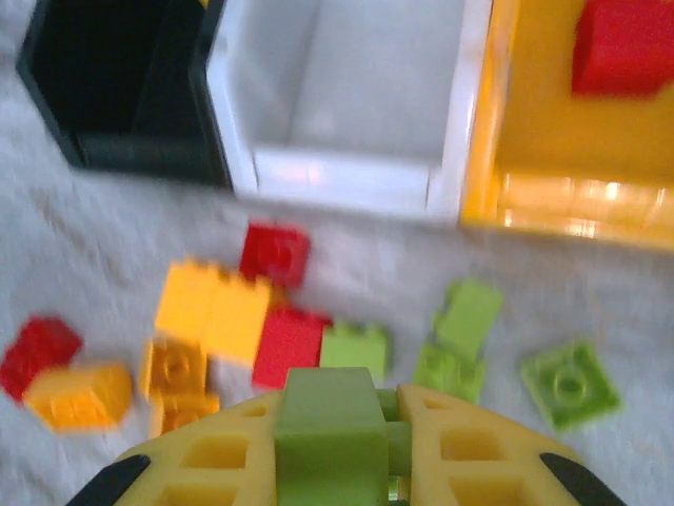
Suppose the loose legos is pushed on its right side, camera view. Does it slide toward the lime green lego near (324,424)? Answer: no
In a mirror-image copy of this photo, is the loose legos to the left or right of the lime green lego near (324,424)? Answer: right
